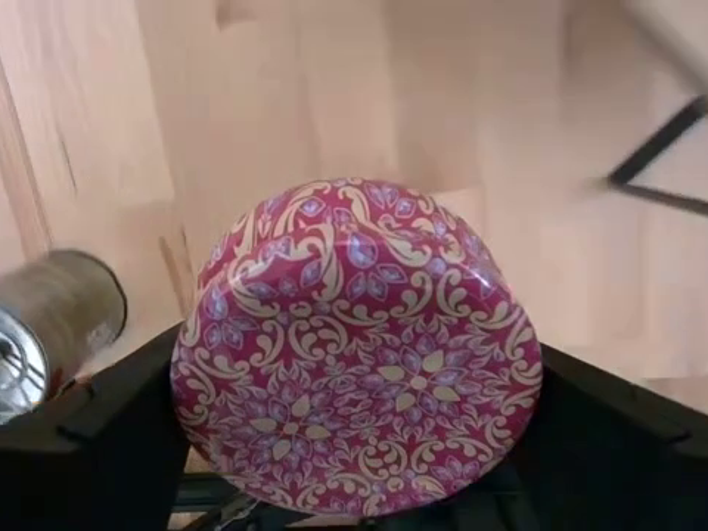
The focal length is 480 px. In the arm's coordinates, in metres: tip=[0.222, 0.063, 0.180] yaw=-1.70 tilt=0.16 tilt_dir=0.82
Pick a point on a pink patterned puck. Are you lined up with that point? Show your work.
Pink patterned puck: pixel (357, 347)
Going straight down, the gripper lands at: (349, 345)
Gap right in the image ≈ 0.002 m
Gap up in the image ≈ 0.014 m
Image right, in the arm's axes = (cos(yaw), sin(yaw)) = (cos(-1.70), sin(-1.70)) = (-0.129, -0.992)
Image up, in the arm's axes = (-sin(yaw), cos(yaw)) = (0.992, -0.129)
Move = gap right × image right + gap up × image up = 0.002 × (-0.129, -0.992) + 0.014 × (0.992, -0.129) = (0.014, -0.004) m
Target = tip + move = (0.222, 0.063) + (0.014, -0.004) = (0.236, 0.059) m
Length of the move = √(0.014² + (-0.004)²) = 0.015 m
Lined up (within 0.02 m)? 0.015 < 0.02, so yes
